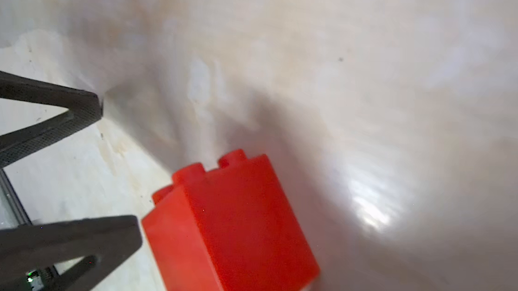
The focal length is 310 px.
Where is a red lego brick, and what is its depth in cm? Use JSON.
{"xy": [226, 238], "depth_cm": 8.2}
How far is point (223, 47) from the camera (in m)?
0.105
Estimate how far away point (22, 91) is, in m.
0.159
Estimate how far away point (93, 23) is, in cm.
17.1
